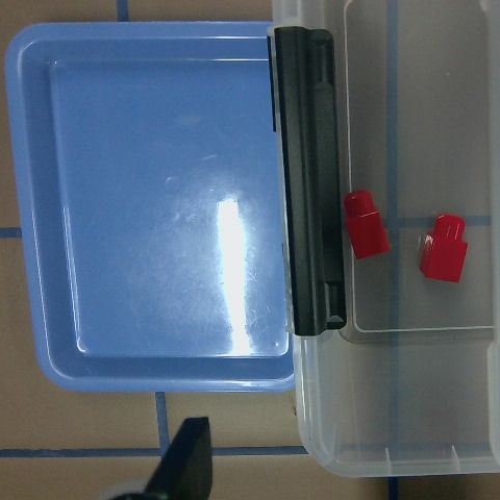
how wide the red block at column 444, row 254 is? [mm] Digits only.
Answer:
36
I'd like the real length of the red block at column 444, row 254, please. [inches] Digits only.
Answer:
2.3
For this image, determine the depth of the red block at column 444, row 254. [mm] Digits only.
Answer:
420
